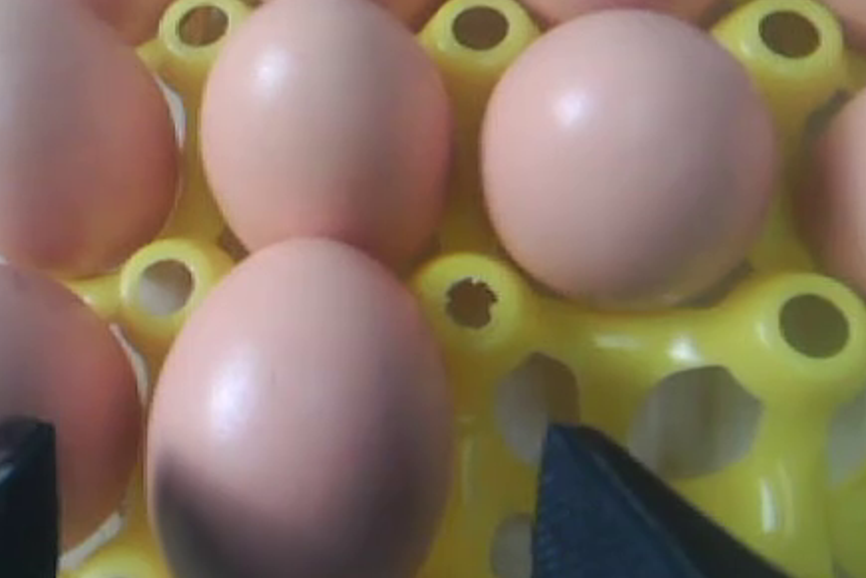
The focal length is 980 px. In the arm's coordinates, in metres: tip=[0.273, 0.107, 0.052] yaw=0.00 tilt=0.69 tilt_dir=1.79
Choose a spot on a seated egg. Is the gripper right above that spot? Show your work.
Seated egg: pixel (301, 441)
Going straight down, the gripper lands at: (303, 491)
Error right in the picture ≈ 0.001 m
Error up in the picture ≈ 0.005 m
Picture right, in the arm's axes = (cos(yaw), sin(yaw)) = (cos(0.00), sin(0.00)) = (1.000, 0.000)
Picture up, in the arm's axes = (-sin(yaw), cos(yaw)) = (0.000, 1.000)
Move = error right * picture right + error up * picture up = 0.001 * (1.000, 0.000) + 0.005 * (0.000, 1.000) = (0.001, 0.005) m
Goal = tip + move = (0.273, 0.107) + (0.001, 0.005) = (0.274, 0.112) m
Distance to move = sqrt(0.001^2 + 0.005^2) = 0.005 m
Lined up (within 0.02 m)? 0.005 < 0.02, so yes
